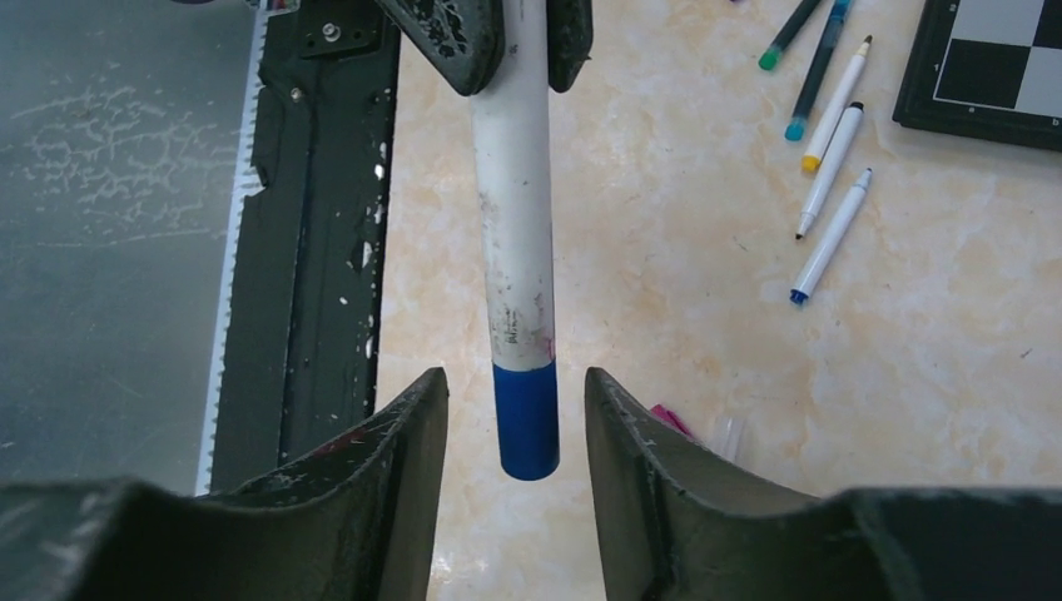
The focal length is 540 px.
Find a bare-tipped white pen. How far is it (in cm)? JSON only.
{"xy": [809, 276], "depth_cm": 29.3}
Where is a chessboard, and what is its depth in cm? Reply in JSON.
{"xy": [982, 78], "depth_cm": 27.6}
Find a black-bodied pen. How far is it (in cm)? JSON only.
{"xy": [824, 56], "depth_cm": 31.2}
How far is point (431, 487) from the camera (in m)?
0.111
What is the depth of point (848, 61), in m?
0.314
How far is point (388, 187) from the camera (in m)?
0.384
